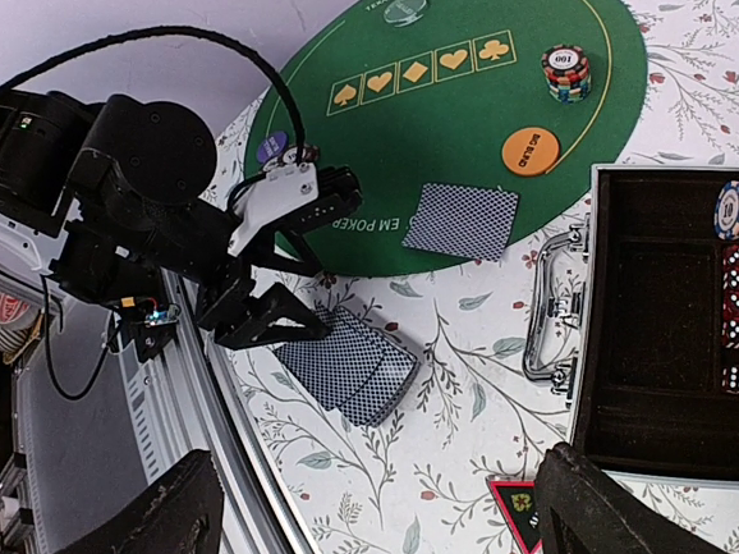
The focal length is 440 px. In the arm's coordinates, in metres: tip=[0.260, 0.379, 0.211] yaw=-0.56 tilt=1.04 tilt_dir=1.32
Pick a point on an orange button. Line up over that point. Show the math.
Orange button: at (531, 151)
Spot straight below the gripper: (522, 467)
Gap right in the image ≈ 0.048 m
Gap up in the image ≈ 0.238 m
Image right, in the arm's axes = (cos(yaw), sin(yaw)) = (cos(-0.56), sin(-0.56)) = (0.847, -0.531)
Image up, in the arm's axes = (-sin(yaw), cos(yaw)) = (0.531, 0.847)
Move = gap right × image right + gap up × image up = 0.048 × (0.847, -0.531) + 0.238 × (0.531, 0.847) = (0.167, 0.176) m
New position = tip + move = (0.260, 0.379) + (0.167, 0.176) = (0.427, 0.555) m
Length of the move = √(0.167² + 0.176²) = 0.243 m
Lined up already (within 0.02 m)? 0.243 ≥ 0.02, so no
